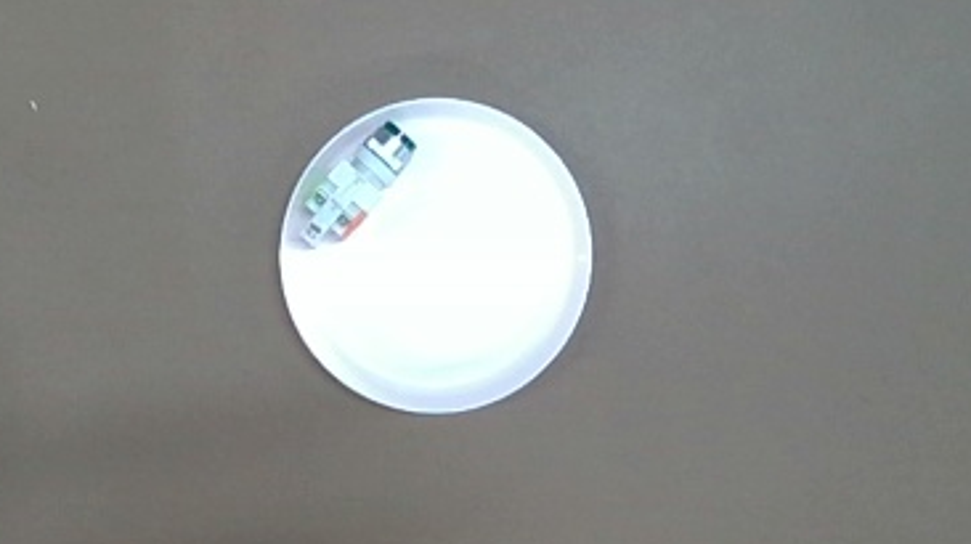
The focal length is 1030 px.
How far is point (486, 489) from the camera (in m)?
0.645
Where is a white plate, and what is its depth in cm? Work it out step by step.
Location: (452, 293)
Edge pixels: (435, 99), (435, 412)
Span in the image = 412 - 99 = 313 px
Real span: about 18.4 cm
Distance = focal length * real span / span in the image = 1030 * 18.4 / 313 = 60.5 cm
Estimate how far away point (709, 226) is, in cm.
61.8
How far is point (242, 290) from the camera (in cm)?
62.9
